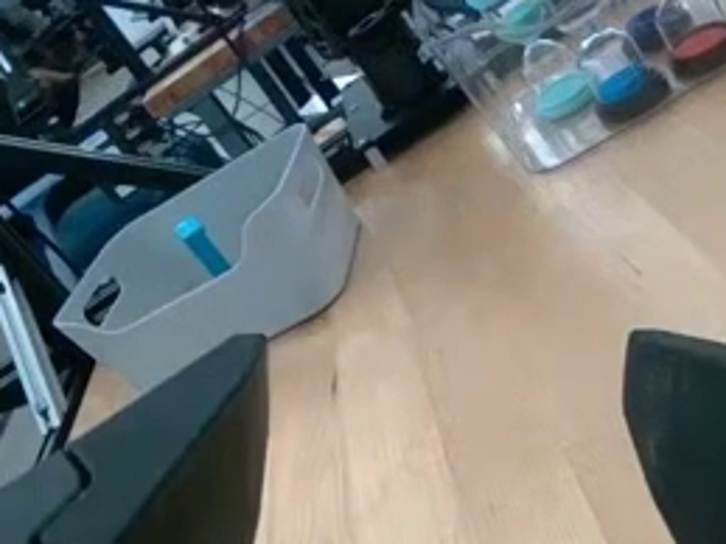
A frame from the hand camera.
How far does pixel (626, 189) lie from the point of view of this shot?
About 19.0 in from the camera.
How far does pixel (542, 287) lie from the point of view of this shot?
About 17.9 in from the camera.
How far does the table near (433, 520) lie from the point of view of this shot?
About 14.6 in from the camera.
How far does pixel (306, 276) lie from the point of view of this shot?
About 22.6 in from the camera.
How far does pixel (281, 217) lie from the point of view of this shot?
About 21.9 in from the camera.
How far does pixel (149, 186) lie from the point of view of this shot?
About 29.6 in from the camera.
